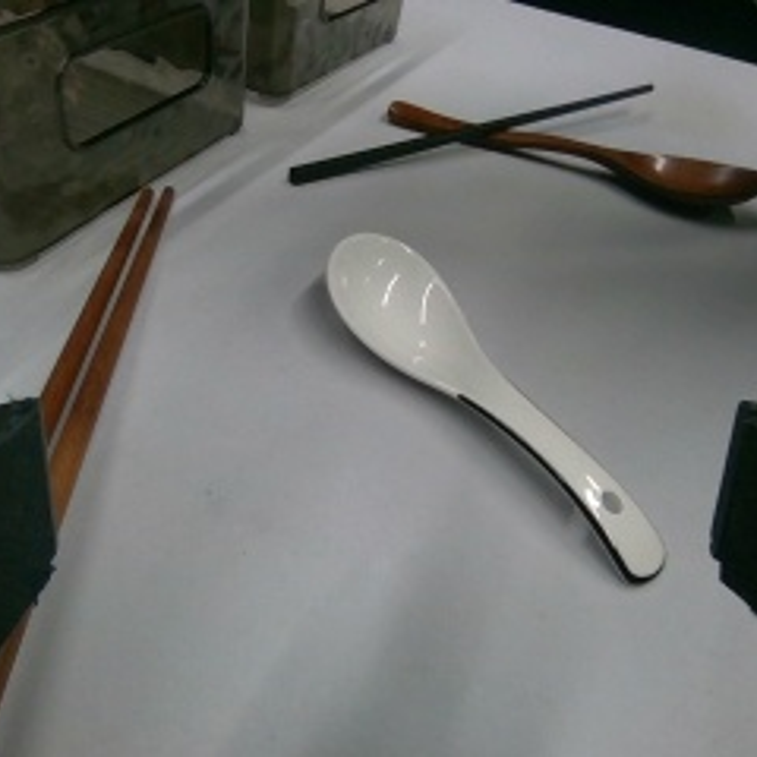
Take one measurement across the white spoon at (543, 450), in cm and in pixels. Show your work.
Real size ~ 13.4 cm
Edge pixels: (338, 245), (661, 568)
Size in the image = sqrt((661 - 338)**2 + (568 - 245)**2) = 457 px
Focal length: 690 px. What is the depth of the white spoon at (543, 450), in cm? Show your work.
Distance from the camera = focal length * real size / size in the image = 690 * 13.4 / 457 = 20.2 cm
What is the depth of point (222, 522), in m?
0.175
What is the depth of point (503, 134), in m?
0.343
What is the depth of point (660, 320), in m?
0.260
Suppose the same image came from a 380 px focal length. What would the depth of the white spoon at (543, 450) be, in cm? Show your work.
Distance from the camera = focal length * real size / size in the image = 380 * 13.4 / 457 = 11.1 cm
